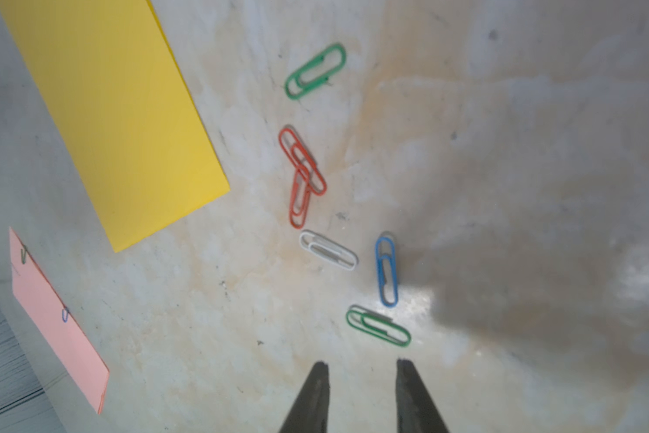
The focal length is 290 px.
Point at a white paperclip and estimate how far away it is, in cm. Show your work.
Pixel: (328, 249)
Endpoints: (299, 235), (356, 265)
Size in the image = sqrt((356 - 299)**2 + (265 - 235)**2) = 64 px
True size ~ 2.8 cm
Distance = focal length * true size / size in the image = 290 * 2.8 / 64 = 12.7 cm
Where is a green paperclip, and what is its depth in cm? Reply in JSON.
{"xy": [378, 326], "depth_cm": 12.1}
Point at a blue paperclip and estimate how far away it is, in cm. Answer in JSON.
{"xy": [387, 272], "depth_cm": 11.1}
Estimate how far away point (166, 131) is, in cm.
14.9
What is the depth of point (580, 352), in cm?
8.8
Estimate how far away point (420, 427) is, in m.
0.07
